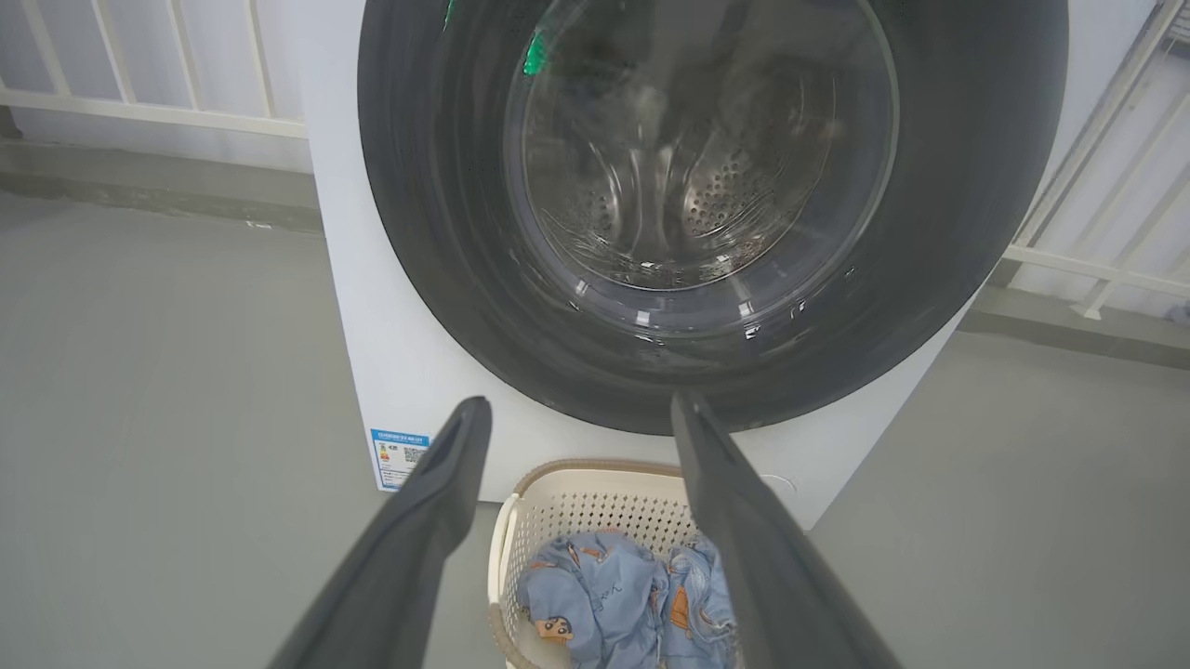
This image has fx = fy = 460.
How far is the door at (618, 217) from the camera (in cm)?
32.9
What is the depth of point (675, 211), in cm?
40.7
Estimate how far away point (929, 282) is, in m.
0.35
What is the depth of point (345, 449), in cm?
62.8
